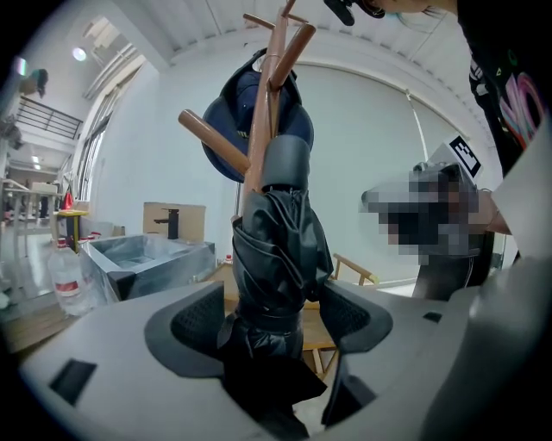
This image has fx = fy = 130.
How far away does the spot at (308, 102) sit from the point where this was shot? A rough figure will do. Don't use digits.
eighty-nine centimetres
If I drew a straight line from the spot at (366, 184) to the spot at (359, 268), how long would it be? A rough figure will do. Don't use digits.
seventy-one centimetres
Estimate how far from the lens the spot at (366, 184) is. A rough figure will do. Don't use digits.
eighty-six centimetres
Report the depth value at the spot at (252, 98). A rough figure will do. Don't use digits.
sixteen centimetres
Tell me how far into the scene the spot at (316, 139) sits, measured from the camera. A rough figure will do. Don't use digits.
eighty-nine centimetres
